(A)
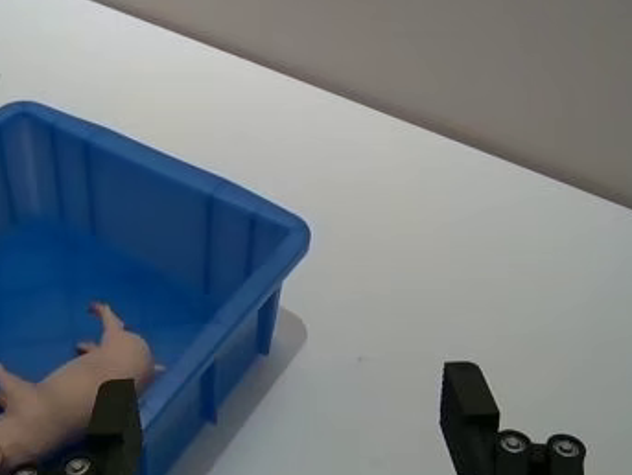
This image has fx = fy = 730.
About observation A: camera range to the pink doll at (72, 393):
30 cm
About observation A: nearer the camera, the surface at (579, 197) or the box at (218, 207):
The box at (218, 207)
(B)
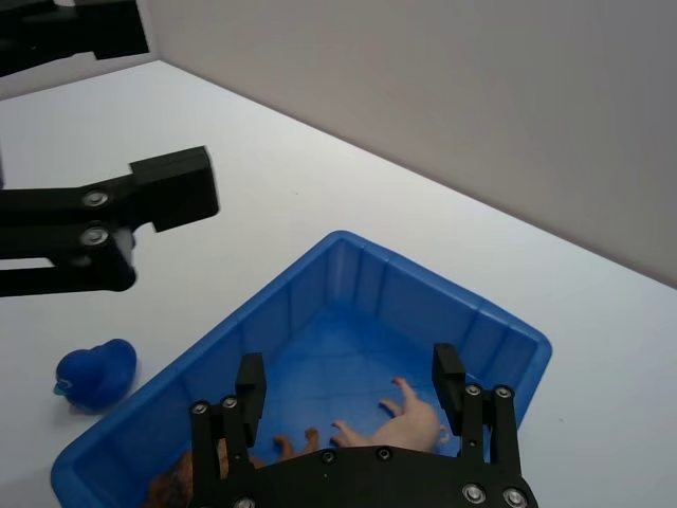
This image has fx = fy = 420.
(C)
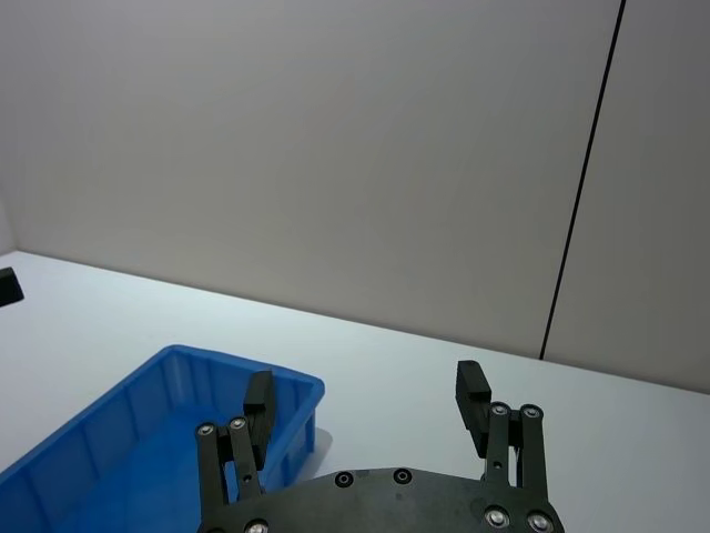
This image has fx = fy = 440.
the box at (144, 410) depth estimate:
42 cm
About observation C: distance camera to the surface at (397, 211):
57 cm
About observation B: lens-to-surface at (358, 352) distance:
33 cm
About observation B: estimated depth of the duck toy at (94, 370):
27 cm
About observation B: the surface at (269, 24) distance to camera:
58 cm
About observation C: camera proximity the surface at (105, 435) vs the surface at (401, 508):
The surface at (401, 508)
